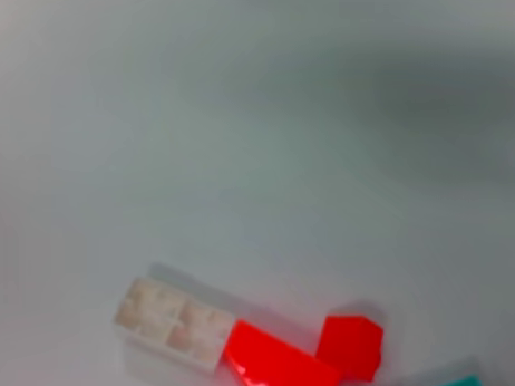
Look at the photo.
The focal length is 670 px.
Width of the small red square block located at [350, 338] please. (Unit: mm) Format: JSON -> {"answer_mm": 17}
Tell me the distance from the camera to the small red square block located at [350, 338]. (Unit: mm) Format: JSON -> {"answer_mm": 188}
